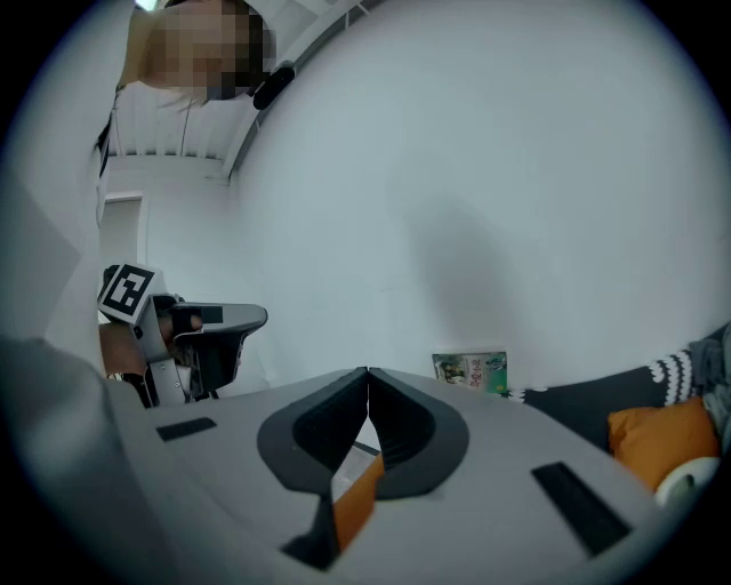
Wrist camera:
1. Nearer to camera: the surface at (x=483, y=257), or the surface at (x=312, y=322)? Answer in JSON.
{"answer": "surface at (x=483, y=257)"}
2. From where the camera is, is the surface at (x=224, y=203) the more distant one compared to the book at (x=471, y=368)? Answer in JSON.
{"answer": true}
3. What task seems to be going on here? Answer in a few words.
Handling objects with hand-held grippers
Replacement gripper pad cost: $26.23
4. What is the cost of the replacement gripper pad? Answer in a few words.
$26.23
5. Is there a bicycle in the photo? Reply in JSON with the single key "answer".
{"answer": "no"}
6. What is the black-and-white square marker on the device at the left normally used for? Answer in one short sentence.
It lets a camera track the device's position and orientation.
